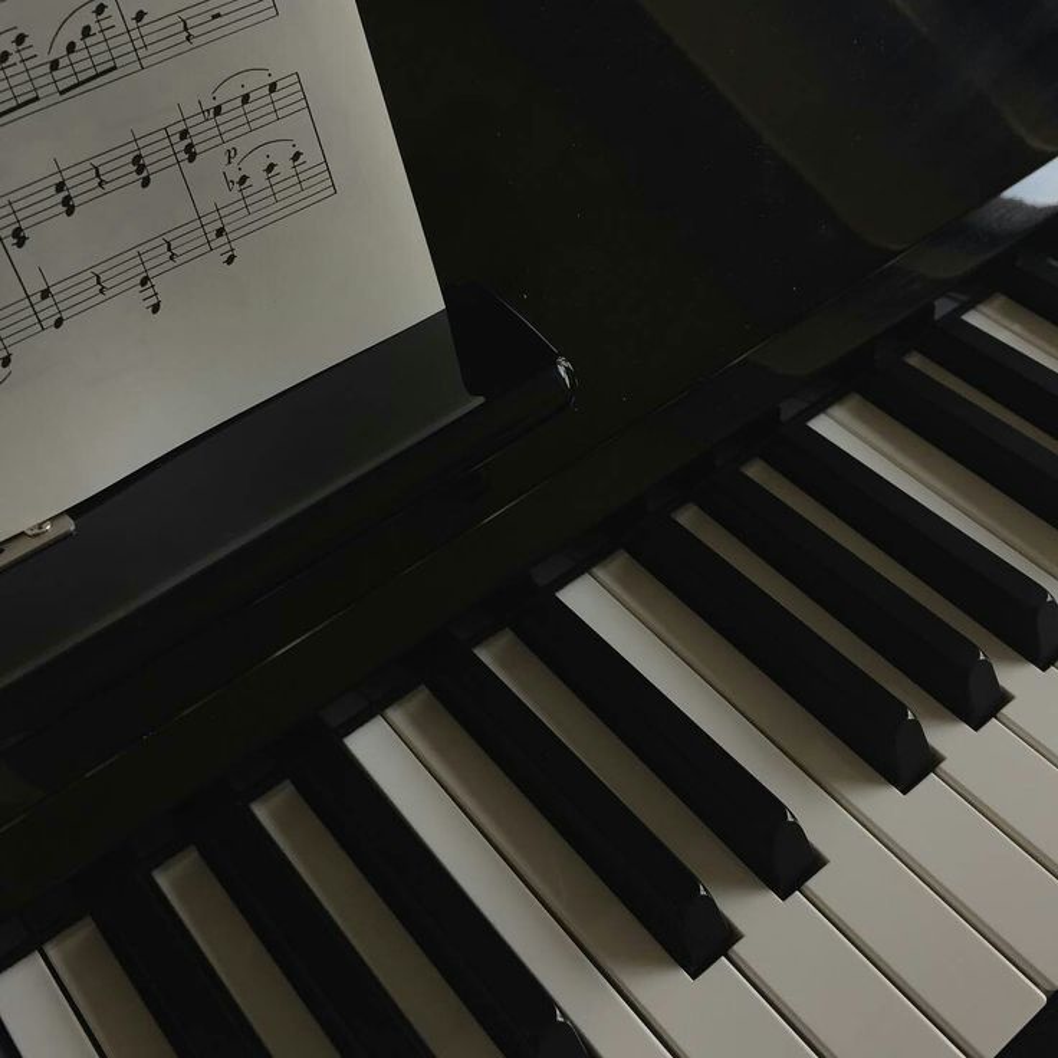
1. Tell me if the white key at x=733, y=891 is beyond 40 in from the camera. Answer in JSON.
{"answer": false}
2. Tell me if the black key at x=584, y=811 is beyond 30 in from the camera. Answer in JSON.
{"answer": false}
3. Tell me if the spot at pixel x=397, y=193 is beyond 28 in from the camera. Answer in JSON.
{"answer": false}
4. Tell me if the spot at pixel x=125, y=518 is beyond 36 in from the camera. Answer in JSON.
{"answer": false}
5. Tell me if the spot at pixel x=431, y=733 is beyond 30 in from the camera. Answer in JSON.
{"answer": false}
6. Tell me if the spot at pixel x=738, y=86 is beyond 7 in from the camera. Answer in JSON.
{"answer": true}
